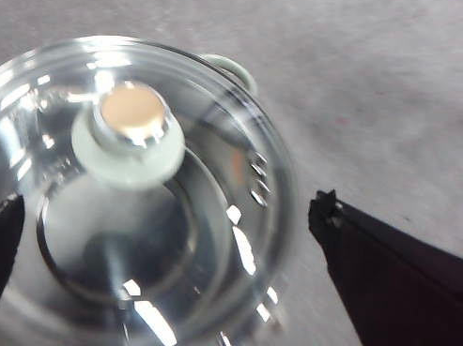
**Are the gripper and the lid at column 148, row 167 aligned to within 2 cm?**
No

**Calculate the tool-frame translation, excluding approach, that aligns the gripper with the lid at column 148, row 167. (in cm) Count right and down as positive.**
-1.3, 4.7

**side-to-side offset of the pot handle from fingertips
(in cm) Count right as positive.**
5.7

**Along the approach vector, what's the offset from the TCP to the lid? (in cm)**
12.2

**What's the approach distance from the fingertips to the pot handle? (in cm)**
28.4

